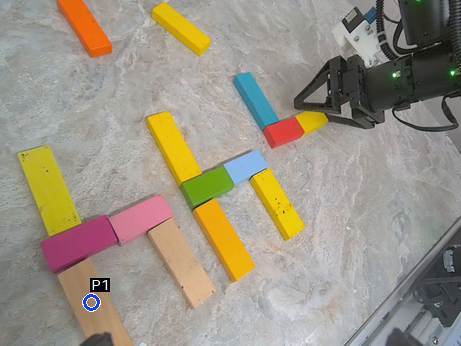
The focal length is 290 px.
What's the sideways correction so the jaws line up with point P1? 14.5 cm to the left
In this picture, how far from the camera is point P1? 26.5 cm
